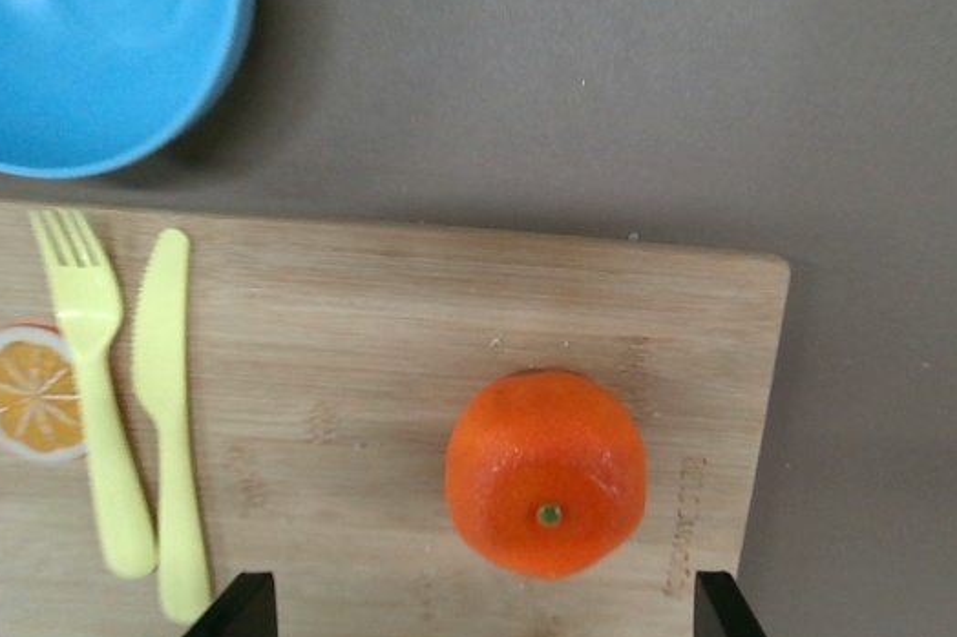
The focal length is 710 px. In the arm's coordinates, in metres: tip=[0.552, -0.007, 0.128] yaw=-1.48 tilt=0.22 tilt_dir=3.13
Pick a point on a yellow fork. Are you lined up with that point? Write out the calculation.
Yellow fork: pixel (103, 428)
Where the gripper would land: (505, 441)
Gap right in the picture: about -0.165 m
Gap up in the picture: about -0.014 m
Picture right, in the arm's axes = (cos(yaw), sin(yaw)) = (cos(-1.48), sin(-1.48)) = (0.091, -0.996)
Picture up, in the arm's axes = (-sin(yaw), cos(yaw)) = (0.996, 0.091)
Move = gap right * picture right + gap up * picture up = -0.165 * (0.091, -0.996) + (-0.014) * (0.996, 0.091) = (-0.029, 0.163) m
Target = tip + move = (0.552, -0.007) + (-0.029, 0.163) = (0.523, 0.156) m
Distance to move = sqrt((-0.029)^2 + 0.163^2) = 0.166 m
Lined up (within 0.02 m)? 0.166 >= 0.02, so no
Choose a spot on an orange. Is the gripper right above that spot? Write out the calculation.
Orange: pixel (548, 473)
Where the gripper would land: (505, 441)
Gap right in the picture: about 0.014 m
Gap up in the picture: about -0.009 m
Picture right, in the arm's axes = (cos(yaw), sin(yaw)) = (cos(-1.48), sin(-1.48)) = (0.091, -0.996)
Picture up, in the arm's axes = (-sin(yaw), cos(yaw)) = (0.996, 0.091)
Move = gap right * picture right + gap up * picture up = 0.014 * (0.091, -0.996) + (-0.009) * (0.996, 0.091) = (-0.008, -0.015) m
Target = tip + move = (0.552, -0.007) + (-0.008, -0.015) = (0.544, -0.022) m
Distance to move = sqrt((-0.008)^2 + (-0.015)^2) = 0.017 m
Lined up (within 0.02 m)? 0.017 < 0.02, so yes
